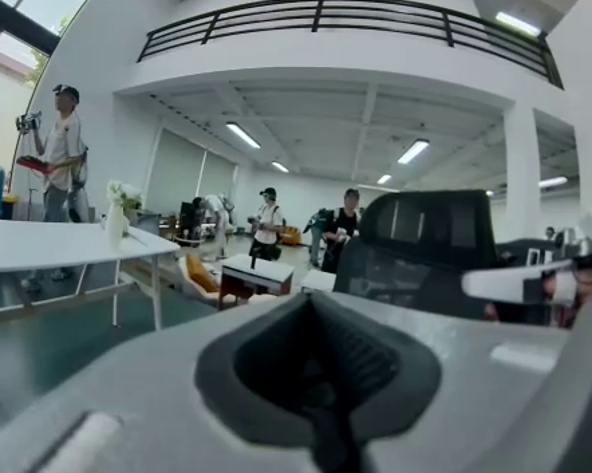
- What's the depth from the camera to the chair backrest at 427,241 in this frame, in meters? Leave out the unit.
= 0.40
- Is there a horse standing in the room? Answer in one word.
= No
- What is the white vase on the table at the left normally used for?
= It is normally used for holding flowers.
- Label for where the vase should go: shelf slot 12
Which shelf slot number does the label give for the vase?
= The label says the vase should go in shelf slot 12.
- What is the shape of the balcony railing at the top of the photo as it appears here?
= A curved arc
